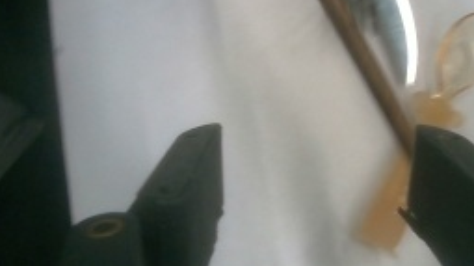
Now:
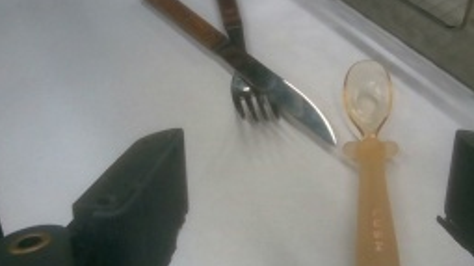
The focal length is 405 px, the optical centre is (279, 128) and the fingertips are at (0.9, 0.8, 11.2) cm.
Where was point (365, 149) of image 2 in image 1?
[431, 108]
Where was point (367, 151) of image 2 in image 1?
[432, 111]
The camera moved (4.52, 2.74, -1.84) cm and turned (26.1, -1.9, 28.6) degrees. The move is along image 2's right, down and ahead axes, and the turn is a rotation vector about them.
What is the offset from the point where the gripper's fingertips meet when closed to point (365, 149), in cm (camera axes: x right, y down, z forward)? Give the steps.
Same point in image 1: (431, 108)
Lens distortion: small
With the camera's turn undone = (431, 108) rotated by (-26.1, 1.9, -28.6) degrees = (470, 213)
Disparity in x = 470 - 365 = 105 px
Pixels from centre = 470 - 279 = 191 px
Depth = (focal length * move right - pixels from centre * move ahead) / disparity = (405 * 4.52 - 191 * (-1.84)) / 105 = (1830.6 - (-351.44)) / 105 = 2182.04 / 105 = 20.8 cm
Right of the camera = (x - centre x) * depth / focal length = (365 - 279) * 20.8 / 405 = 4.4 cm
Down from the camera = (y - centre y) * depth / focal length = (149 - 128) * 20.8 / 405 = 1.1 cm
From the fingertips = (right, down, depth) - fingertips = (4.4, 1.1, 20.8) - (0.9, 0.8, 11.2) = (3.5, 0.3, 9.6) cm
Between the fingers? no
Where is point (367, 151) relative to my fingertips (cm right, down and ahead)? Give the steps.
Same point in image 1: (432, 111)
Lens distortion: small
With the camera's turn undone = (432, 111) rotated by (-26.1, 1.9, -28.6) degrees = (473, 215)
Disparity in x = 473 - 367 = 106 px
Pixels from centre = 473 - 279 = 194 px
Depth = (focal length * move right - pixels from centre * move ahead) / disparity = (405 * 4.52 - 194 * (-1.84)) / 106 = (1830.6 - (-356.96)) / 106 = 2187.56 / 106 = 20.6 cm
Right of the camera = (x - centre x) * depth / focal length = (367 - 279) * 20.6 / 405 = 4.5 cm
Down from the camera = (y - centre y) * depth / focal length = (151 - 128) * 20.6 / 405 = 1.2 cm
From the fingertips = (right, down, depth) - fingertips = (4.5, 1.2, 20.6) - (0.9, 0.8, 11.2) = (3.6, 0.4, 9.4) cm
Between the fingers? no
